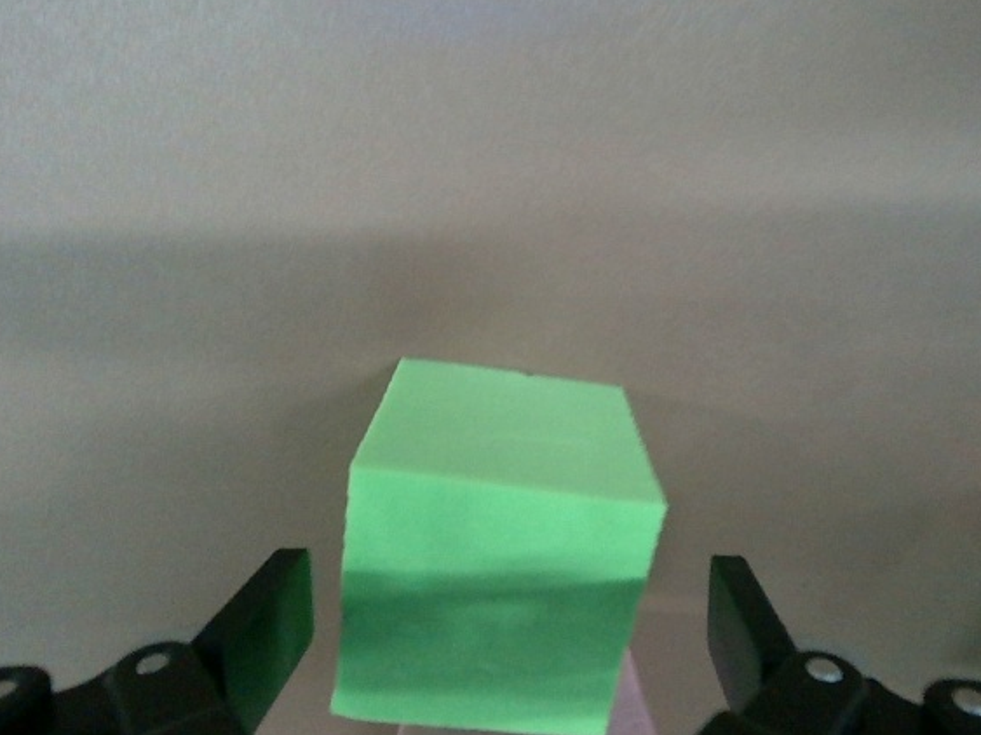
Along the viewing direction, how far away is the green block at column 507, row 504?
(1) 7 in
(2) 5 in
2
